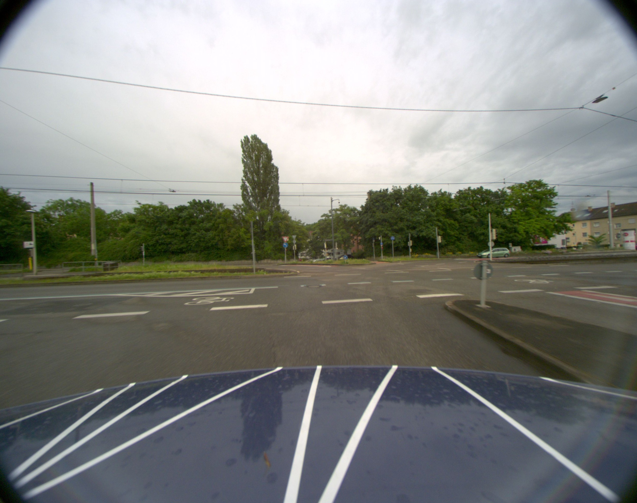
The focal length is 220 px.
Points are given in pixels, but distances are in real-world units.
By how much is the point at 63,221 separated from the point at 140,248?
27.4m

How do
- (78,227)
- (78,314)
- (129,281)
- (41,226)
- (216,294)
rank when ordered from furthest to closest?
(78,227) > (41,226) > (129,281) > (216,294) > (78,314)

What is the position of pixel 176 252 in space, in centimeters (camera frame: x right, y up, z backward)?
(-2255, 19, -3518)

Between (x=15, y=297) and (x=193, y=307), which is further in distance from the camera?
(x=15, y=297)

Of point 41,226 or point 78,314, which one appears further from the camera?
point 41,226

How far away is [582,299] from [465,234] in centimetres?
4147

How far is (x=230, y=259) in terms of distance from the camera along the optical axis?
35854mm

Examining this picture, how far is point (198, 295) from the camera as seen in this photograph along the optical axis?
334 inches

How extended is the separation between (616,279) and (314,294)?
14.2 meters

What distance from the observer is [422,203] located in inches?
1543

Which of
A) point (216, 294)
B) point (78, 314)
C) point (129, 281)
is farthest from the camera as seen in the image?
point (129, 281)

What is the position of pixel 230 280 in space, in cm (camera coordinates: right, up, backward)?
(-489, -142, -1221)

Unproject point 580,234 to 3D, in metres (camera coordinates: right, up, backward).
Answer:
(73.95, 5.45, -63.46)

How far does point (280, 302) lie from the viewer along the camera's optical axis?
708cm

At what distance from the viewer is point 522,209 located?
43.9m

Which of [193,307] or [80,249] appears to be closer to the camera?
[193,307]

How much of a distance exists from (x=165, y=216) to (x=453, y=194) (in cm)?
5215

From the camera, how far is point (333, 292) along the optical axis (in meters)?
8.52

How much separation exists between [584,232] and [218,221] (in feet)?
309

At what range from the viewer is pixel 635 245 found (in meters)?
48.1

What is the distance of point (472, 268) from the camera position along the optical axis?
16739mm

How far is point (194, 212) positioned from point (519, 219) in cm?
6104

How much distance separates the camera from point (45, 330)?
4.96m
